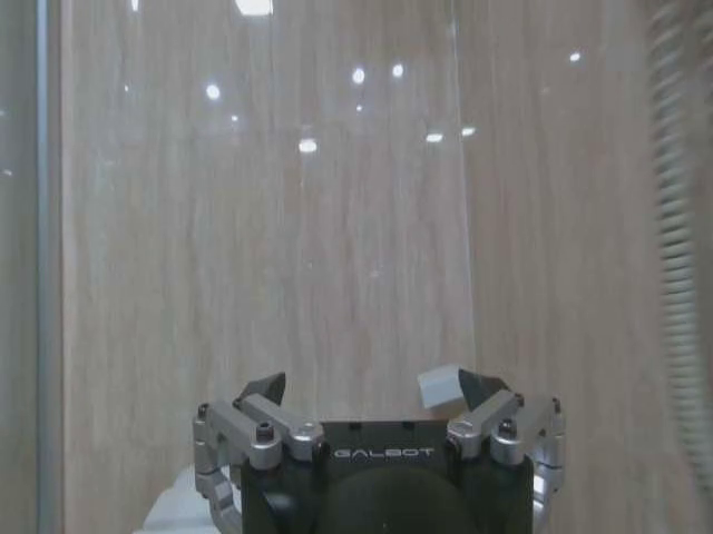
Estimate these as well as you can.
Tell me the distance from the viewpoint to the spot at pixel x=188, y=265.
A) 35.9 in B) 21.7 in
A)

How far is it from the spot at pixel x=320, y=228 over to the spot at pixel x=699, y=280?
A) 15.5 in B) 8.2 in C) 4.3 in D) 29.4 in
D)

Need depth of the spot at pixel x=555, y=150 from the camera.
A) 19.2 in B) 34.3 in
A)

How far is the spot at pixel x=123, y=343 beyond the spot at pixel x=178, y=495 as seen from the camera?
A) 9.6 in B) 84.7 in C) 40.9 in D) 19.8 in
A)

